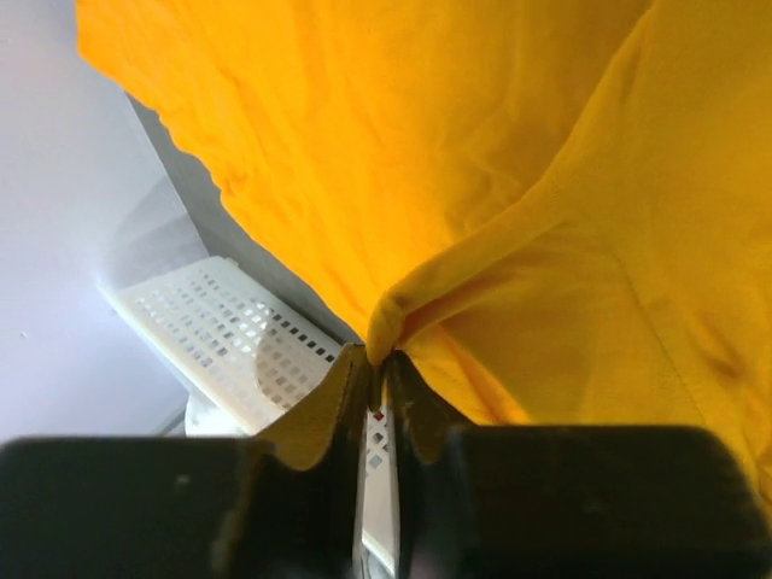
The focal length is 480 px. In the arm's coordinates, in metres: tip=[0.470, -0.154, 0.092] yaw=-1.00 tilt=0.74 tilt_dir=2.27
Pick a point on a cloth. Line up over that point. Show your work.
Cloth: pixel (521, 189)
Going straight down, the gripper lands at: (416, 311)
Error right in the image: about 0.002 m
Error up in the image: about 0.019 m
Image right, in the arm's axes = (cos(yaw), sin(yaw)) = (cos(-1.00), sin(-1.00)) = (0.540, -0.841)
Image up, in the arm's axes = (-sin(yaw), cos(yaw)) = (0.841, 0.540)
Move = error right * image right + error up * image up = 0.002 * (0.540, -0.841) + 0.019 * (0.841, 0.540) = (0.017, 0.009) m
Goal = tip + move = (0.470, -0.154) + (0.017, 0.009) = (0.487, -0.145) m
Length of the move = sqrt(0.017^2 + 0.009^2) = 0.019 m
Lined up to begin with (within 0.02 m)? 0.019 < 0.02, so yes
